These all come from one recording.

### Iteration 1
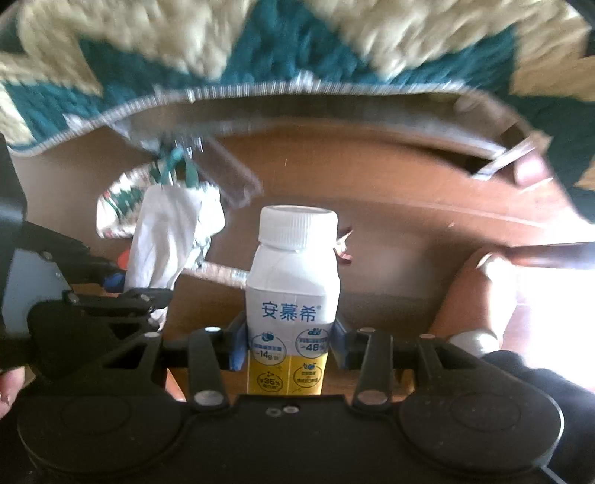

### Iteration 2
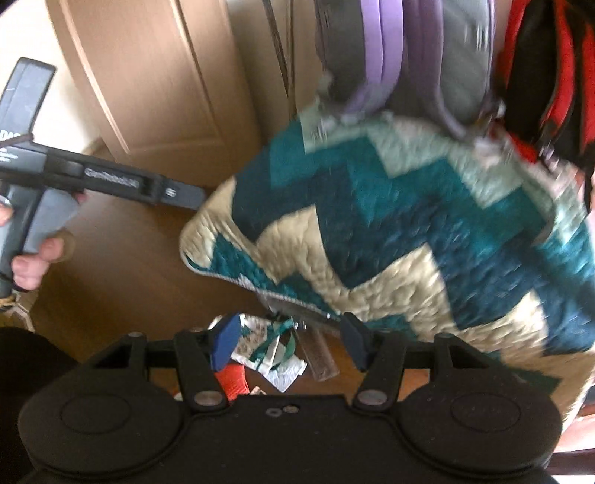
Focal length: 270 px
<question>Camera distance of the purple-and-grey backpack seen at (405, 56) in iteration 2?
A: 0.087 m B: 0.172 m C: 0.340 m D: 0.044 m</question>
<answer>C</answer>
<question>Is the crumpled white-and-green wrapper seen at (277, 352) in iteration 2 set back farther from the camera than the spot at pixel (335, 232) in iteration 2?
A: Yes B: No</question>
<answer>A</answer>
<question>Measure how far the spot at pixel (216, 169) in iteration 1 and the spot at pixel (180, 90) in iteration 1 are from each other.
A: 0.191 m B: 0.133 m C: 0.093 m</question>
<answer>A</answer>
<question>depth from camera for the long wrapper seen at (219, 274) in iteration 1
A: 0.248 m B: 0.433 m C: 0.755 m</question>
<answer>B</answer>
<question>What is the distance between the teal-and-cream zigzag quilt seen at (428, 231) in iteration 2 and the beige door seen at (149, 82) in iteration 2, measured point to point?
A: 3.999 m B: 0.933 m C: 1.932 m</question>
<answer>B</answer>
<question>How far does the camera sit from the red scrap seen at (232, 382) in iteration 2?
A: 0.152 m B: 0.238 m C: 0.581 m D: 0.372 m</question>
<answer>C</answer>
